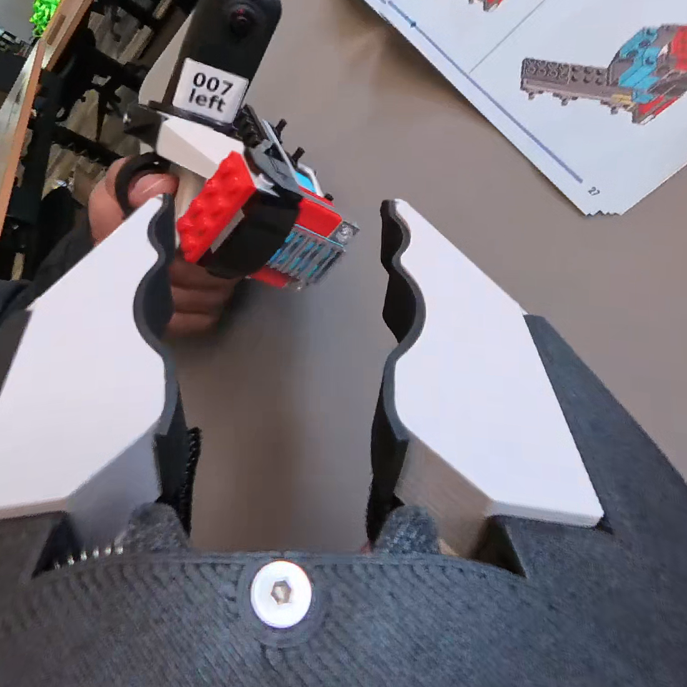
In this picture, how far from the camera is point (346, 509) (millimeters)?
231 mm.
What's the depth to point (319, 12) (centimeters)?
33.3 cm.
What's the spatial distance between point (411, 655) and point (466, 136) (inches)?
8.7 in.
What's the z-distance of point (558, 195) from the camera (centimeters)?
19.5 cm.
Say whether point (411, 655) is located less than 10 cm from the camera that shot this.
Yes.
